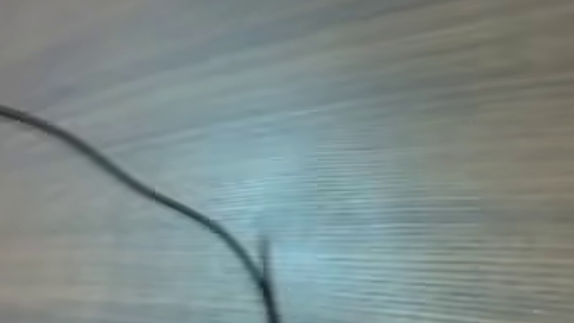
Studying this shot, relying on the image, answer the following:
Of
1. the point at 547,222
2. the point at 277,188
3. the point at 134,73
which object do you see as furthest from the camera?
the point at 134,73

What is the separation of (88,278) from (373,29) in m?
0.23

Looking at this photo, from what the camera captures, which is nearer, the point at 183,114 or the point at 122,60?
the point at 183,114

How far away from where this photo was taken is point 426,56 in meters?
0.25

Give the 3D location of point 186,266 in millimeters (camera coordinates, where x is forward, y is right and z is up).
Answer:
(302, -53, -57)

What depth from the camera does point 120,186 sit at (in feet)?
1.16

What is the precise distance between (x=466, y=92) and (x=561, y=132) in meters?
0.04

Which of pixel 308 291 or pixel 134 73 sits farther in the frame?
pixel 134 73

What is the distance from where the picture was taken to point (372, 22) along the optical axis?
270 millimetres

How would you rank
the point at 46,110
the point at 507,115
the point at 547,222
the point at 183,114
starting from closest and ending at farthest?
the point at 547,222
the point at 507,115
the point at 183,114
the point at 46,110

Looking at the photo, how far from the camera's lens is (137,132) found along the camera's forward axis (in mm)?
357

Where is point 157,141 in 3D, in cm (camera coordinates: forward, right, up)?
(34.4, -7.5, 1.1)

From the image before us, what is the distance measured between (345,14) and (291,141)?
6.9 centimetres

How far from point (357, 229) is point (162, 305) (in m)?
0.13

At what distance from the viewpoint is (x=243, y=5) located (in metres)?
0.33

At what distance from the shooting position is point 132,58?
14.98 inches

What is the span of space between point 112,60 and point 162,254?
0.493ft

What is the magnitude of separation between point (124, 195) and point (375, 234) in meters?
0.18

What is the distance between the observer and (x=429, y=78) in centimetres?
24.2

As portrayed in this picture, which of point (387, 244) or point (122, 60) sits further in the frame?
point (122, 60)

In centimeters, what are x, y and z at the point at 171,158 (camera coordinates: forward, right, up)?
(33.3, -6.6, 0.1)

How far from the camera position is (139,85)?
369 mm

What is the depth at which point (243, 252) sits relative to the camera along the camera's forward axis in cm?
28.1
